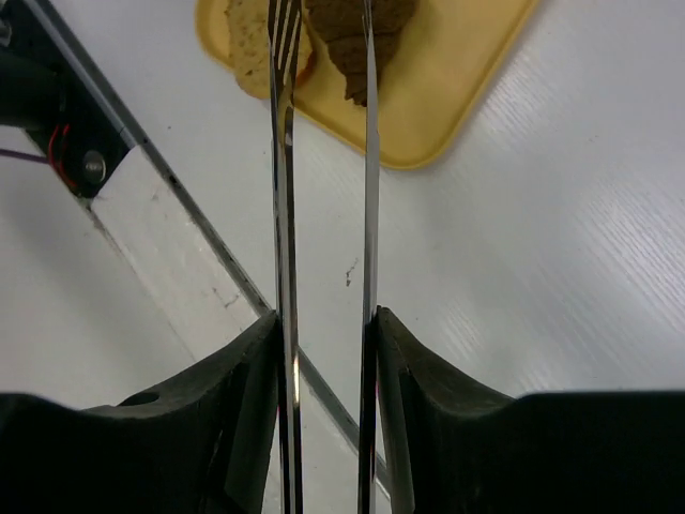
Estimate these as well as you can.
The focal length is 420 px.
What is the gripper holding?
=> The gripper is holding a fork and another long, thin metal utensil.
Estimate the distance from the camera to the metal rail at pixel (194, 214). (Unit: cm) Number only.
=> 36.4
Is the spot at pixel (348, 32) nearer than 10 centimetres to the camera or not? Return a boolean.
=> False
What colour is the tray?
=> The tray is yellow.
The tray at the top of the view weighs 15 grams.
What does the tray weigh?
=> The tray weighs 15 grams.
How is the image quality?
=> Dim and slightly blurry.
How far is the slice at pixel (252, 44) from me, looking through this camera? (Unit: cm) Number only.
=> 29.0
